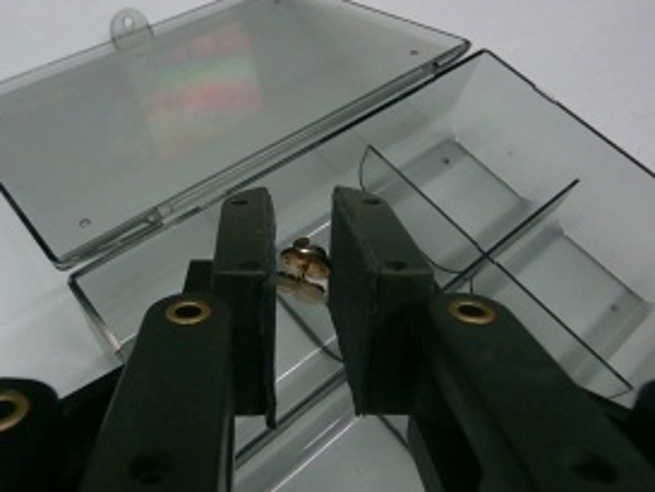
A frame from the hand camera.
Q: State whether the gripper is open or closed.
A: The gripper is partly open, with a small gap between its jaws.
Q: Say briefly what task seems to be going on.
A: sorting a small part into a box
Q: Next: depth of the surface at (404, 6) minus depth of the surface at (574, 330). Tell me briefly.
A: Close to 0.101 meters.
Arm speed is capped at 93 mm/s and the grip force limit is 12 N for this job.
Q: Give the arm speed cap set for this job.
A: 93 mm/s
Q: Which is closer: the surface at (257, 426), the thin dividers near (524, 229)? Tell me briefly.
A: The surface at (257, 426), I think.
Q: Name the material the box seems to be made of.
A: clear plastic
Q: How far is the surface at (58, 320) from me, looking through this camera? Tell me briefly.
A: Maybe 0.169 meters.
